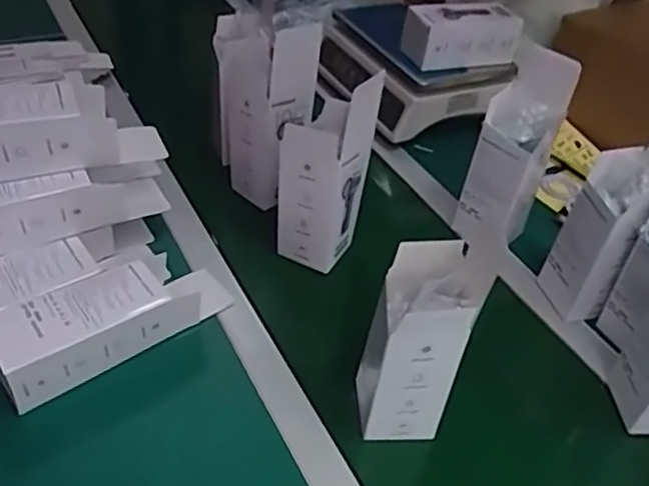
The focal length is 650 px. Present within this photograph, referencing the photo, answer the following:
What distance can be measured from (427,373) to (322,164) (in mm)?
258

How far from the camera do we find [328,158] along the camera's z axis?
692mm

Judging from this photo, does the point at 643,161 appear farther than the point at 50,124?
Yes

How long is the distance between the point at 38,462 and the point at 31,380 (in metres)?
0.081

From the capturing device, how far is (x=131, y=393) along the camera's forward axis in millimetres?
636

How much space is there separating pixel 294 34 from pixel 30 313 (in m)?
0.402

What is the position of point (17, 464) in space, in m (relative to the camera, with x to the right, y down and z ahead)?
(-0.281, 0.203, 0.593)

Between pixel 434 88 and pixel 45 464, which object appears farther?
pixel 434 88

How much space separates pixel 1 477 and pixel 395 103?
67.9 cm

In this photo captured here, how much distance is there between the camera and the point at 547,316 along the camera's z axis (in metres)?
0.756

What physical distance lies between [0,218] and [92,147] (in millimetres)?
110

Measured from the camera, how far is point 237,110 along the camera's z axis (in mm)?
825

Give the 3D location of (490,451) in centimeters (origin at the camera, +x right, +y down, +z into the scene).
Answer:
(19.7, 24.8, 76.9)

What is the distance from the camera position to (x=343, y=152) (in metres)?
0.686

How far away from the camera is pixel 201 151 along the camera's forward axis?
3.745 feet

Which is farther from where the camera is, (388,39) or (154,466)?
(388,39)

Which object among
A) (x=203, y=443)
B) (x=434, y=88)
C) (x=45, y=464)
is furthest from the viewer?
(x=434, y=88)

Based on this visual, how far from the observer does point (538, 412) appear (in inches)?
29.68

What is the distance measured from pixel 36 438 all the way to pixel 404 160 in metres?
0.640

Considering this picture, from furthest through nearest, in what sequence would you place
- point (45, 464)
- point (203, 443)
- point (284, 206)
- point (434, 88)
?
point (434, 88) > point (284, 206) > point (203, 443) > point (45, 464)

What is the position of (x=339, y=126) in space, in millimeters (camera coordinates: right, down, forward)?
(15, -123, 683)

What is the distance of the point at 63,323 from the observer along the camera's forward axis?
0.606 m

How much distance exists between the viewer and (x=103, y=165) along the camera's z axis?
670 mm
